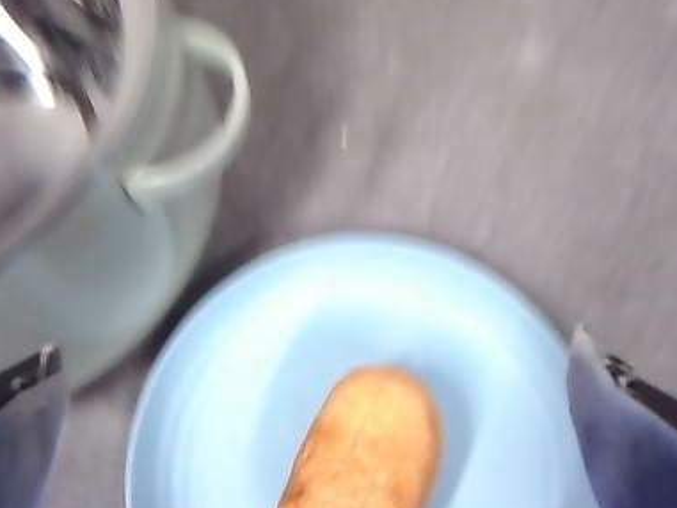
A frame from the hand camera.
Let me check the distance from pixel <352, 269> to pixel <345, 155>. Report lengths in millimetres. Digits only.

77

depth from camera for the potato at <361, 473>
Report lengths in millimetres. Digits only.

303

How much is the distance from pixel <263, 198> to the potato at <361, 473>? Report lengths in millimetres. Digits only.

169

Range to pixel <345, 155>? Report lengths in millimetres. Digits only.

429

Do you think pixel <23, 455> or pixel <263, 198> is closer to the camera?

pixel <23, 455>

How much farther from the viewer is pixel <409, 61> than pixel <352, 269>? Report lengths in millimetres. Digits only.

69

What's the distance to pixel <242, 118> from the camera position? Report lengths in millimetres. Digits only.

300

